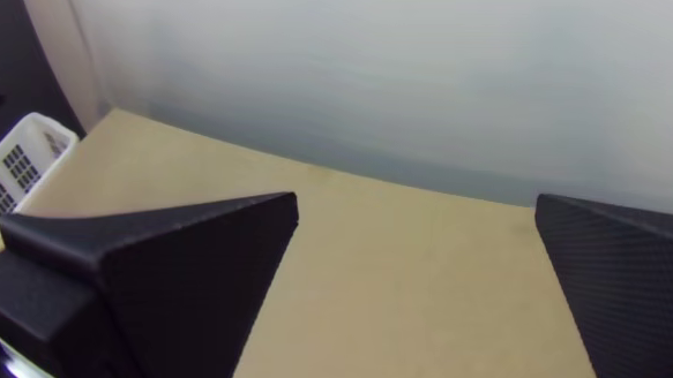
| the spot at pixel column 617, row 326 camera distance | 63mm |
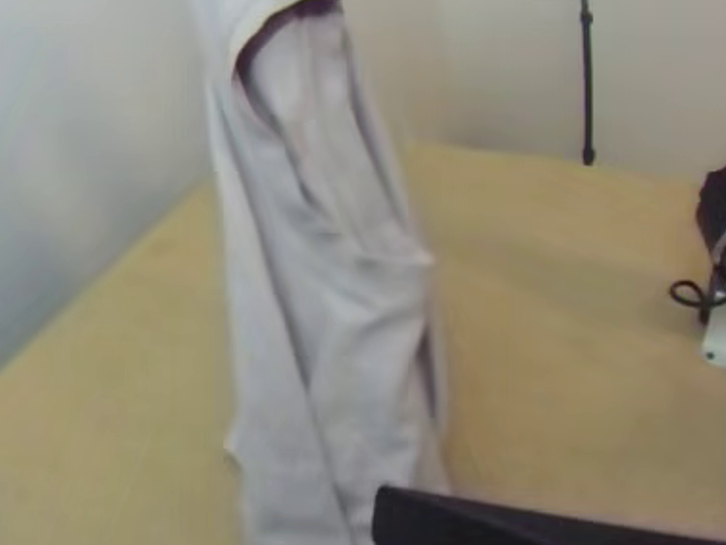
| the spot at pixel column 692, row 497 camera distance | 432mm |
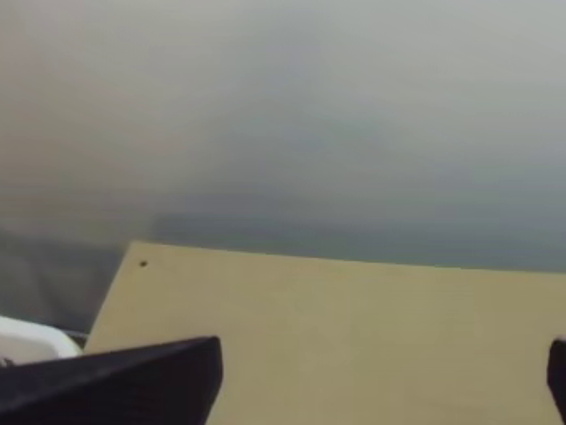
| the spot at pixel column 336, row 318 camera distance | 462mm |
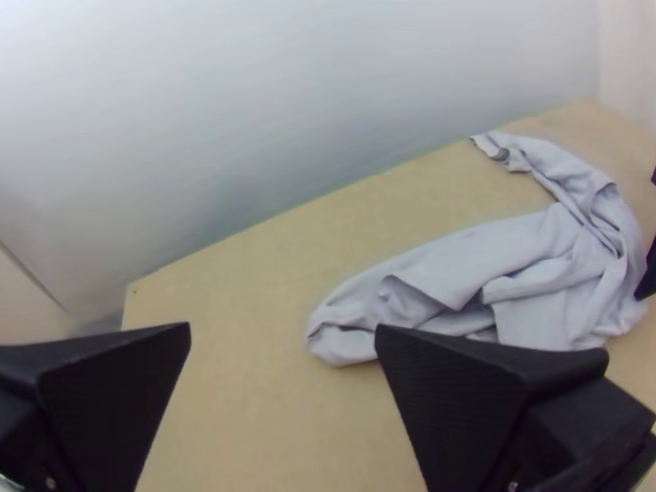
| the spot at pixel column 440, row 448 camera distance | 64mm |
